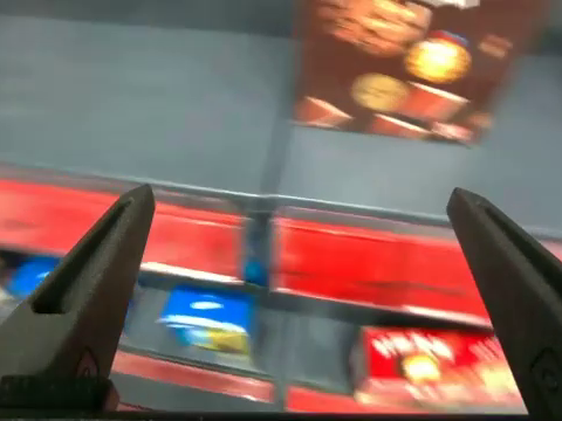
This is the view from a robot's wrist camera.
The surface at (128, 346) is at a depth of 541mm.
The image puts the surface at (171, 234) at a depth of 196mm.
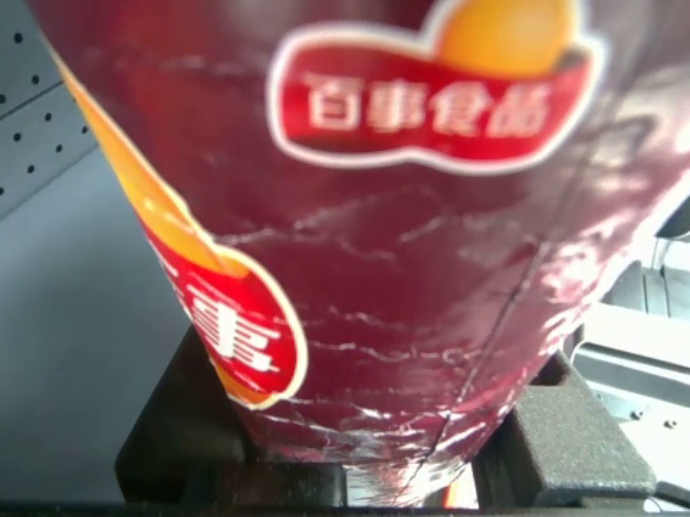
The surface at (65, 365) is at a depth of 226mm.
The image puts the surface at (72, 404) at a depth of 214mm.
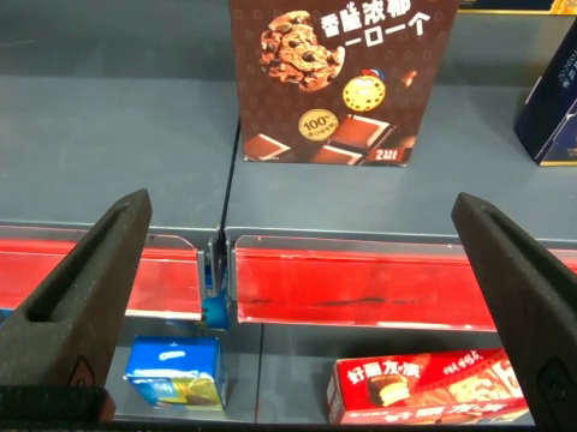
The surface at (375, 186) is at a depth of 210mm.
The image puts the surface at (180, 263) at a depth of 195mm.
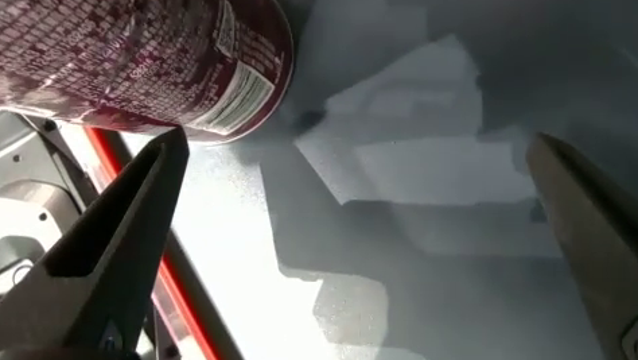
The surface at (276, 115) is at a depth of 180mm.
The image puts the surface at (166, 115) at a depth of 120mm.
